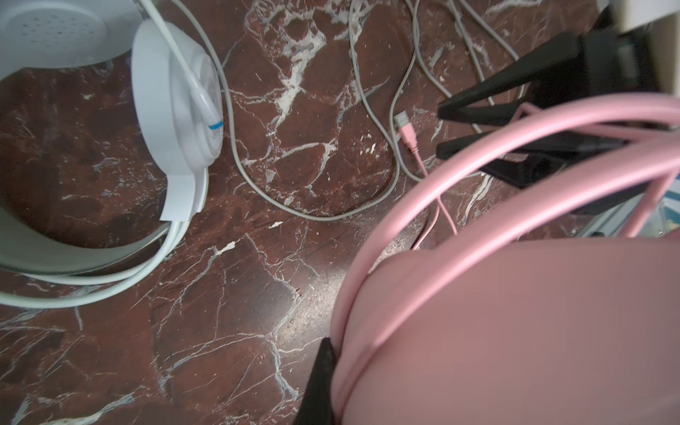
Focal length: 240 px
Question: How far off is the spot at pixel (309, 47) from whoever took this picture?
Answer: 260 millimetres.

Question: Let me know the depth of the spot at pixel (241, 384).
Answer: 258 millimetres.

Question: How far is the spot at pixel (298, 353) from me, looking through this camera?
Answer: 276 millimetres.

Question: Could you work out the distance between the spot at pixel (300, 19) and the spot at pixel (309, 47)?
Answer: 28 millimetres.

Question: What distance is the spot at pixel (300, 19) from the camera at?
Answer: 255 millimetres.

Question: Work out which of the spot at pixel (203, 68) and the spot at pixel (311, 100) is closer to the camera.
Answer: The spot at pixel (203, 68).

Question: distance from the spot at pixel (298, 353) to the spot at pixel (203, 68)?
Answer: 274 millimetres.

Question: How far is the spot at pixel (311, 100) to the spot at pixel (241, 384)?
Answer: 300 millimetres.

